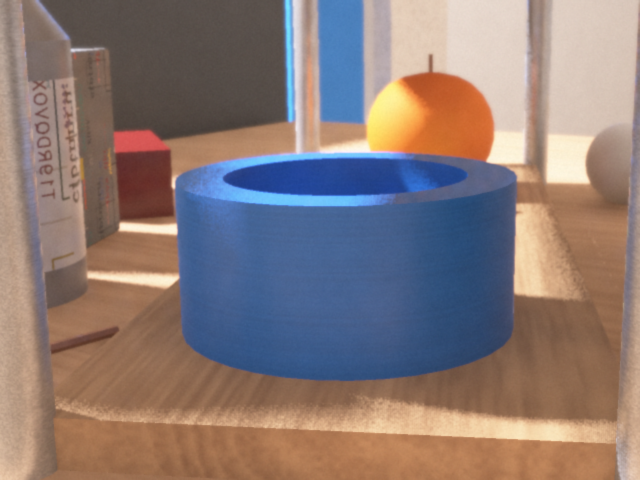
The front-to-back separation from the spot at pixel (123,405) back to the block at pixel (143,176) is 0.30 m.
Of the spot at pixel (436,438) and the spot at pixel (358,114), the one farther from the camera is the spot at pixel (358,114).
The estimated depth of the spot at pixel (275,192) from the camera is 0.34 m.
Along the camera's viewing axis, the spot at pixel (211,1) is 0.98 m out.
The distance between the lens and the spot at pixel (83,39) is 0.86 m.
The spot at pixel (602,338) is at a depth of 0.29 m.
